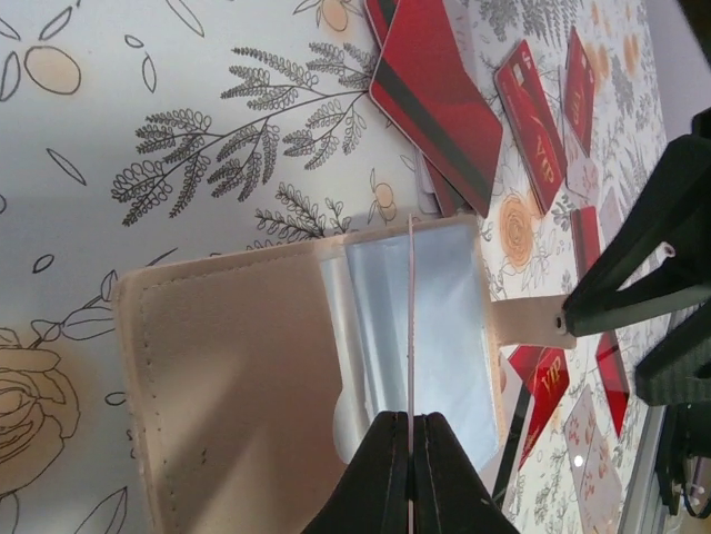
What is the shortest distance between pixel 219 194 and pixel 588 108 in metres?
0.326

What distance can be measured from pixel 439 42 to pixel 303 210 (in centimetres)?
10.6

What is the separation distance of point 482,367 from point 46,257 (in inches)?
6.04

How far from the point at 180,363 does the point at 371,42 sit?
128 millimetres

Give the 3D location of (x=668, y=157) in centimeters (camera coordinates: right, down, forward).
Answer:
(11.1, -3.9, 15.9)

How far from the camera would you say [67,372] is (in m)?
0.097

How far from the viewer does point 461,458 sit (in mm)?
70

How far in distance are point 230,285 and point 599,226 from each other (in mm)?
330

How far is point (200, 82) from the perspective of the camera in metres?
0.121

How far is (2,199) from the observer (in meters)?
0.092

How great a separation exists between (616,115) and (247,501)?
1.457ft

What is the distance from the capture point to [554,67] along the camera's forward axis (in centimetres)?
30.4

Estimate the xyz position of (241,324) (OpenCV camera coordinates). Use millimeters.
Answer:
(-24, 12, 107)

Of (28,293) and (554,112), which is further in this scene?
(554,112)

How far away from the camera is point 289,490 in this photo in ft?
0.375

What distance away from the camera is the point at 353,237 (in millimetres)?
150

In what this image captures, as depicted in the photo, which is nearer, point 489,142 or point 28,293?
point 28,293

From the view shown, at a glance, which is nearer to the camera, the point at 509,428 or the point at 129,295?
the point at 129,295

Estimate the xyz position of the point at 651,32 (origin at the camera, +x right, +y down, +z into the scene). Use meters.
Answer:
(0.388, -0.307, 0.588)

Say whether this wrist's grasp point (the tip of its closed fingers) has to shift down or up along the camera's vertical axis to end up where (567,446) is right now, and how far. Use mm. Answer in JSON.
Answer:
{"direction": "down", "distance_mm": 75}

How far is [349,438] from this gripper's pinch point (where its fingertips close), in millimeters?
44

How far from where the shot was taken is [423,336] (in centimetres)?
16.5

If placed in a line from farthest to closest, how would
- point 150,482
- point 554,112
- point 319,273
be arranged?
point 554,112, point 319,273, point 150,482

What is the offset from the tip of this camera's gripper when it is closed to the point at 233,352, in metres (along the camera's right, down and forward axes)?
(-0.037, -0.016, 0.009)

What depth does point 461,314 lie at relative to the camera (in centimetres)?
18.3

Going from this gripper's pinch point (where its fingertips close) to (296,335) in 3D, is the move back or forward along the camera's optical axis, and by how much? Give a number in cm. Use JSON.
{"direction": "forward", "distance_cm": 2.5}

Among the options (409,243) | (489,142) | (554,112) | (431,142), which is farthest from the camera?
(554,112)
